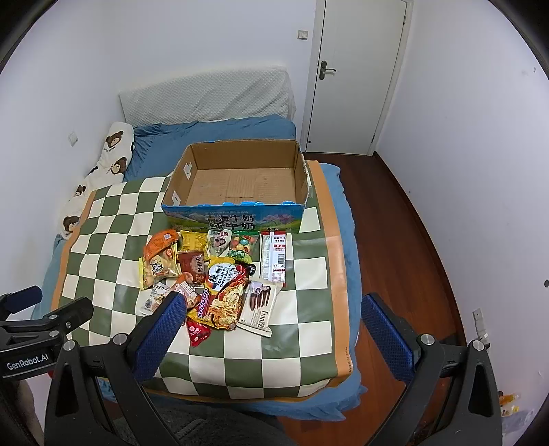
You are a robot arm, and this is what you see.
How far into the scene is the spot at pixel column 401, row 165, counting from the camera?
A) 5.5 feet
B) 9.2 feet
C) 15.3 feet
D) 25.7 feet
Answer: A
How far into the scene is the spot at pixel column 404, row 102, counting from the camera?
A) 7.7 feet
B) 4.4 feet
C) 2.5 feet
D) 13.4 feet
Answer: B
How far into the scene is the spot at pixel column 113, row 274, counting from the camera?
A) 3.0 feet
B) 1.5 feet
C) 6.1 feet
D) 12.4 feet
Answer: B
